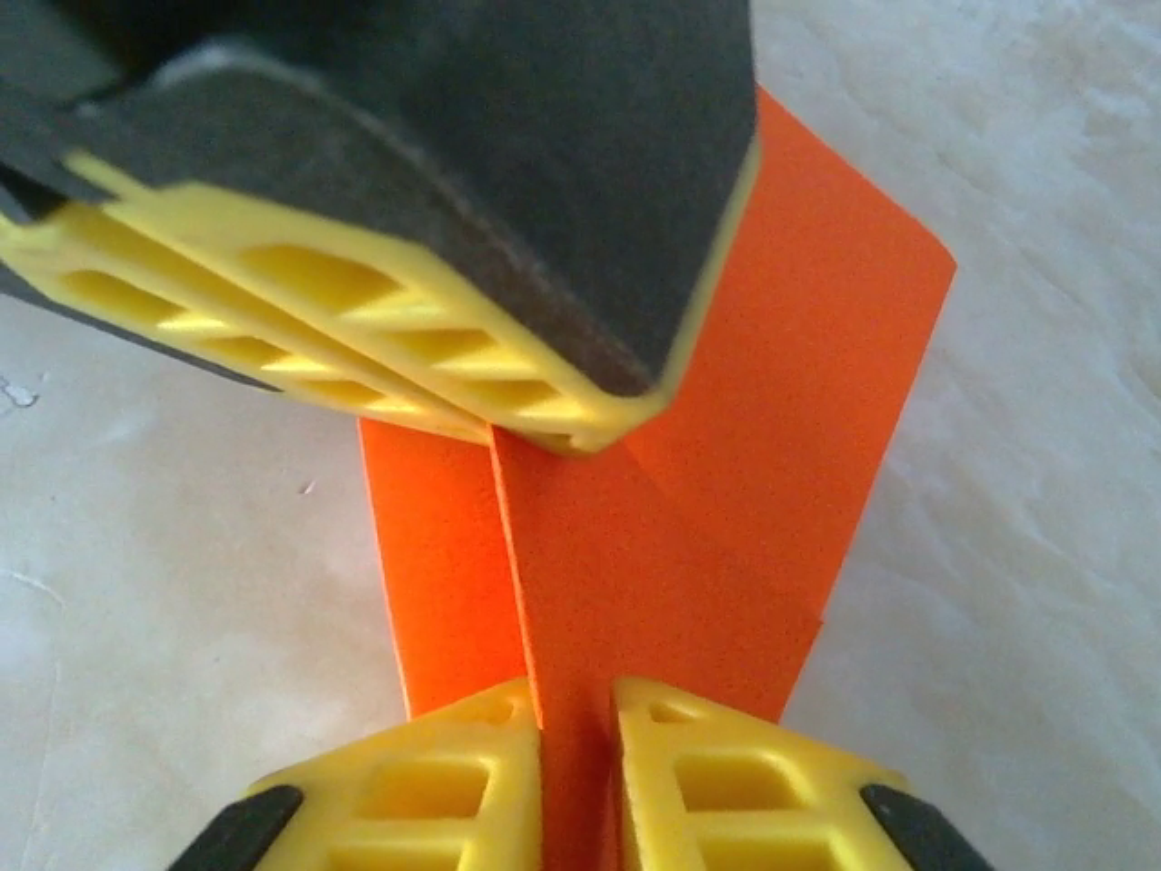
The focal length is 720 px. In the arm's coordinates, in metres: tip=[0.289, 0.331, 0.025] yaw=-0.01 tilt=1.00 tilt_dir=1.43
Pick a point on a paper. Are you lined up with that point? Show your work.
Paper: pixel (728, 525)
Spot straight below the gripper: (585, 713)
Offset right in the image ≈ 0.029 m
Offset up in the image ≈ 0.033 m
Image right, in the arm's axes = (cos(yaw), sin(yaw)) = (cos(-0.01), sin(-0.01)) = (1.000, -0.010)
Image up, in the arm's axes = (-sin(yaw), cos(yaw)) = (0.010, 1.000)
Move = offset right × image right + offset up × image up = 0.029 × (1.000, -0.010) + 0.033 × (0.010, 1.000) = (0.029, 0.033) m
Goal = tip + move = (0.289, 0.331) + (0.029, 0.033) = (0.318, 0.364) m
Length of the move = √(0.029² + 0.033²) = 0.044 m
Lined up (within 0.02 m)? 0.044 ≥ 0.02, so no
